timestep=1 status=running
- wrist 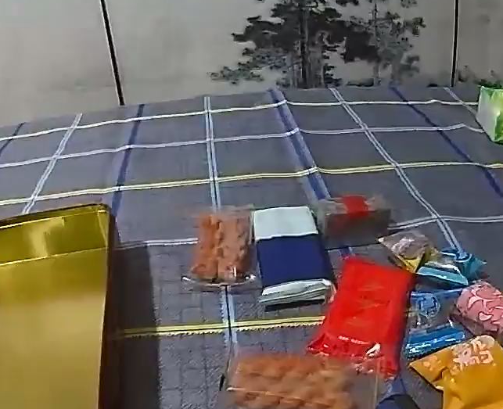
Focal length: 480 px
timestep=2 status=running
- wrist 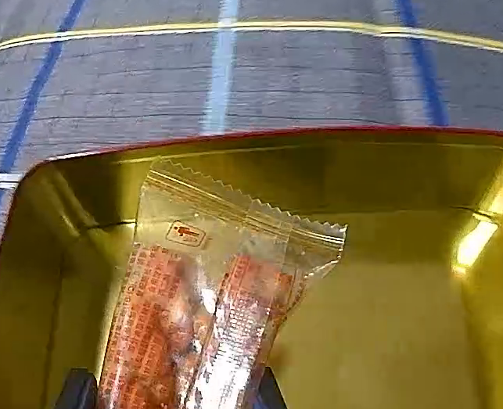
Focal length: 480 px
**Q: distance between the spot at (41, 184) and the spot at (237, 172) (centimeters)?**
6.5

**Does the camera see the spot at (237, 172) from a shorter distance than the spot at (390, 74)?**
yes

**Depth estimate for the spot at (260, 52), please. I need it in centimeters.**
24.4

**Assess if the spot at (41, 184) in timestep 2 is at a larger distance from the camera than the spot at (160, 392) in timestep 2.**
yes

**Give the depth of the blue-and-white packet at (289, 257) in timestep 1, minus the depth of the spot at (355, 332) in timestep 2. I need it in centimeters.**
21.8

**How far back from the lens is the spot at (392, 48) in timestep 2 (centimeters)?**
23.9

